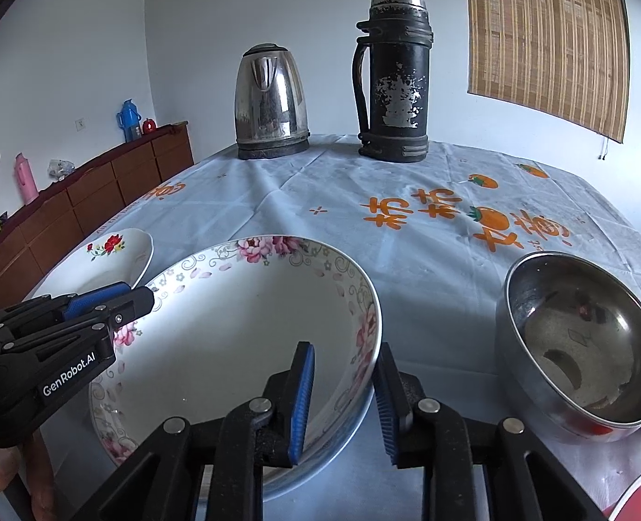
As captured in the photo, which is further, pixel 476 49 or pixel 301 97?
pixel 476 49

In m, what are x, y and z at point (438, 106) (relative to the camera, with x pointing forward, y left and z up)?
(1.424, -0.685, 0.935)

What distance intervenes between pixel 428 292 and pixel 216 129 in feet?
7.594

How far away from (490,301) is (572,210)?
1.090 feet

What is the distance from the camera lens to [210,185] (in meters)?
0.445

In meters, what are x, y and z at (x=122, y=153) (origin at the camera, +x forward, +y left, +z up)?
(1.570, 1.421, 0.779)

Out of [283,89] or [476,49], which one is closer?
[283,89]

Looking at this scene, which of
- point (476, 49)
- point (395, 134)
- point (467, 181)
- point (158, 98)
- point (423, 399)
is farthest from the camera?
point (158, 98)

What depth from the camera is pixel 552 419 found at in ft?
0.256

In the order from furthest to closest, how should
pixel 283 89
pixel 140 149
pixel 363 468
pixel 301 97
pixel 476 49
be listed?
1. pixel 140 149
2. pixel 476 49
3. pixel 301 97
4. pixel 283 89
5. pixel 363 468

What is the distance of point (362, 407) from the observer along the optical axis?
0.321 ft

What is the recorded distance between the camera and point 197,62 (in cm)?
170.5

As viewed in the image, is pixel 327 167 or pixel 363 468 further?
pixel 327 167

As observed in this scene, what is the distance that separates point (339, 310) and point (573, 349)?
0.152 metres

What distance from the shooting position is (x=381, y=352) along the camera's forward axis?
0.103 metres

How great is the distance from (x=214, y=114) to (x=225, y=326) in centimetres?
228.6

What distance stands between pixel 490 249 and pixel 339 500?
254mm

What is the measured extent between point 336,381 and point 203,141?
2495 mm

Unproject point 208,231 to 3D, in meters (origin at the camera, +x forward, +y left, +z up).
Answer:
(0.312, 0.130, 0.035)

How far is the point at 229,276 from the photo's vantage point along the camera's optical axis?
19.8cm

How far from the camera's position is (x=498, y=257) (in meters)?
0.237

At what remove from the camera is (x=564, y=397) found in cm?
7.0

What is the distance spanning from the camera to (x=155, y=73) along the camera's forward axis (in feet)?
6.066
